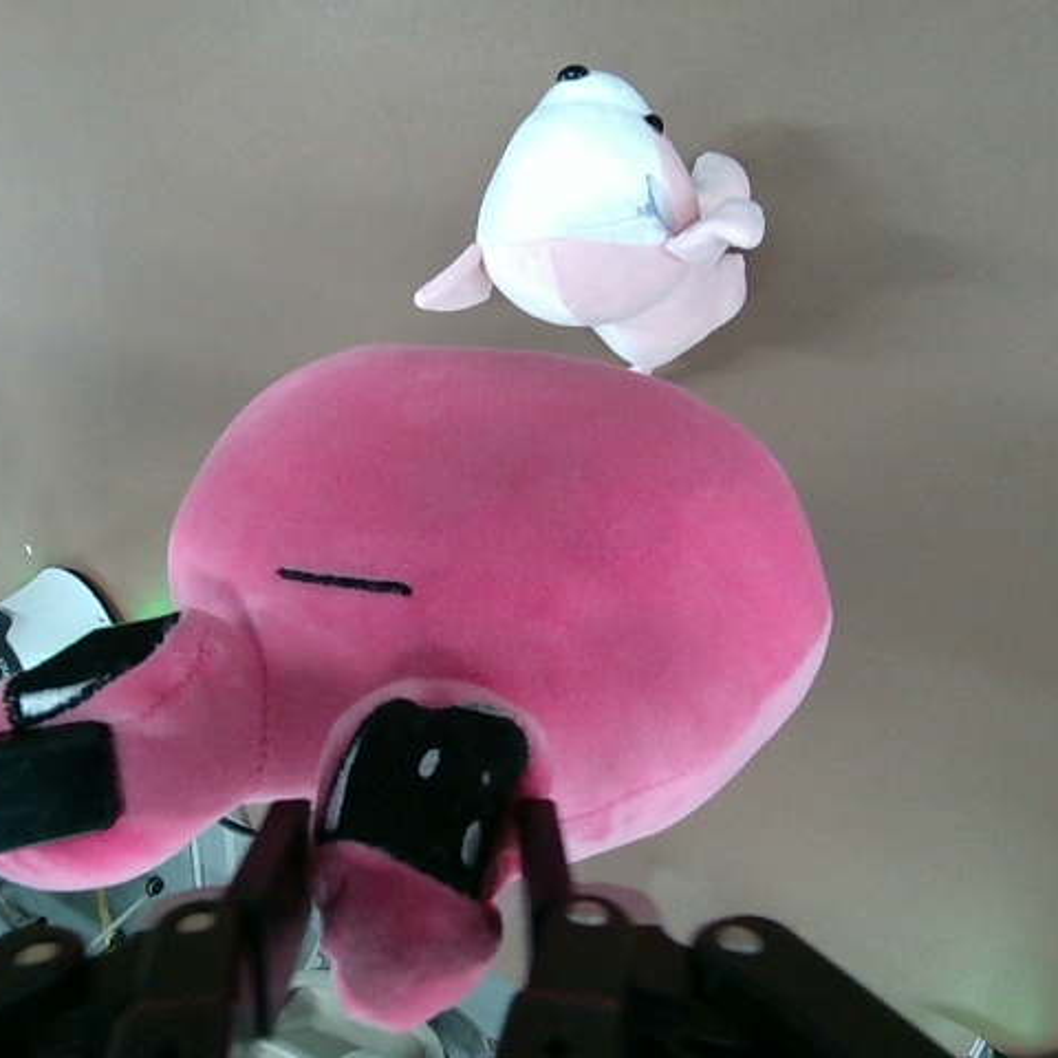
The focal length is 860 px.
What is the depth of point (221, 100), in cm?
64.8
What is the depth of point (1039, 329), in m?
0.440
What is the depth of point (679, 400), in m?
0.221
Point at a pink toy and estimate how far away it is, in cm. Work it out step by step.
Position in the image: (477, 578)
Edges: (190, 491), (599, 850)
Size in the image = √((599 − 190)² + (850 − 491)²) = 544 px
Physical size ≈ 13.0 cm
Depth = focal length × physical size ÷ size in the image = 860 × 13.0 ÷ 544 = 20.6 cm
